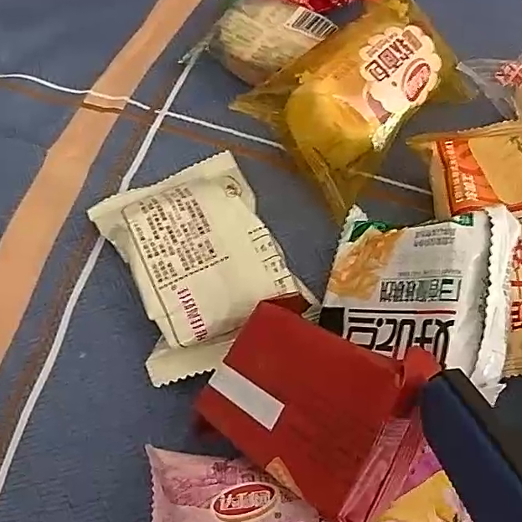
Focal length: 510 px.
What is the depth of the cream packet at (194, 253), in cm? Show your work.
True span: about 5.2 cm
Opposite edges: (135, 285), (260, 218)
Span in the image = sqrt((260 - 135)^2 + (285 - 218)^2) = 142 px
Depth = focal length * true span / span in the image = 510 * 5.2 / 142 = 18.7 cm
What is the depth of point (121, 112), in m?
0.249
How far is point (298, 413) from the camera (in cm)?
12.9
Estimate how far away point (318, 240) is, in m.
0.202
